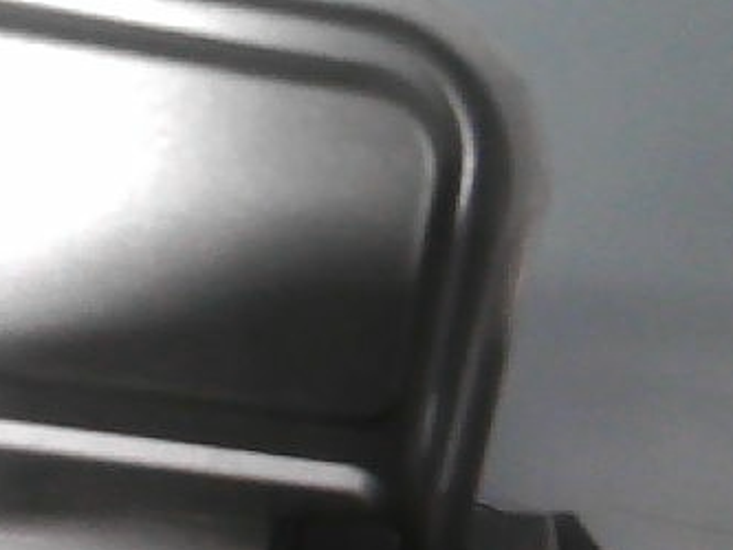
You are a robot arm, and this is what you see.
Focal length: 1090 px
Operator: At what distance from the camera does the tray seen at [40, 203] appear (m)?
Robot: Maybe 0.117 m.
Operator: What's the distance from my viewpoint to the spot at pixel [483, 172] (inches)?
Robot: I'd say 4.4 in.
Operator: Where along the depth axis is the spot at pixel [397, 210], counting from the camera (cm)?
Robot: Depth: 11.5 cm.
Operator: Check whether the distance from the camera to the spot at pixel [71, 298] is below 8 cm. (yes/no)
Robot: No.
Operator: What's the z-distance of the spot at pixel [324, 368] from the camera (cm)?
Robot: About 11.8 cm.
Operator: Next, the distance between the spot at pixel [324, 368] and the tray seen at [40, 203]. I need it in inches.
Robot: 1.4 in
